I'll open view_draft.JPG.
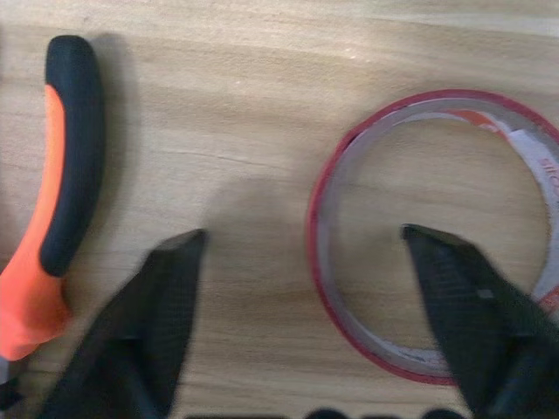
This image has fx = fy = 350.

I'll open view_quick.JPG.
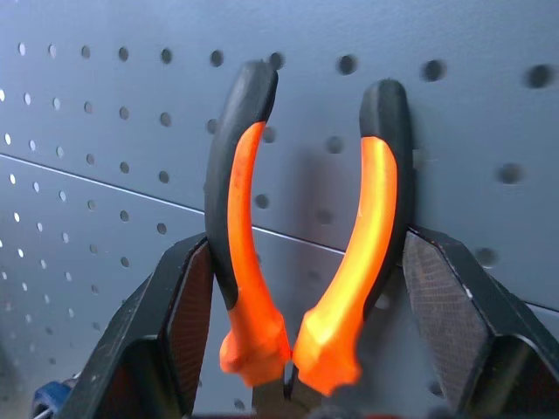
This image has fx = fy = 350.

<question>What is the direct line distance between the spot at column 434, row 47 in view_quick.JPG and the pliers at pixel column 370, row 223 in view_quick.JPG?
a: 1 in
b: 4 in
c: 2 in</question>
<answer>c</answer>
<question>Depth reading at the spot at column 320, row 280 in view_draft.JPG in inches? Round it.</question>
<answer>4 in</answer>
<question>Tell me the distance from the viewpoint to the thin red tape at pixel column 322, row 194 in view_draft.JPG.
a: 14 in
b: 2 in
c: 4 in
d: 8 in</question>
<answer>c</answer>
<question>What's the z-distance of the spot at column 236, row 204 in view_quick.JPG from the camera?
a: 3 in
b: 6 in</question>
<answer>a</answer>
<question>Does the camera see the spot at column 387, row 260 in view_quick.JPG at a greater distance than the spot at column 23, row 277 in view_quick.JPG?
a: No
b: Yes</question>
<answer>a</answer>
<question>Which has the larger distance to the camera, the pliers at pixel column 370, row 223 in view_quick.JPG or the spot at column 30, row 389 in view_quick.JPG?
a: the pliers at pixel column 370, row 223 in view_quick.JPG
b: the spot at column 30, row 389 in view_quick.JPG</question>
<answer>b</answer>
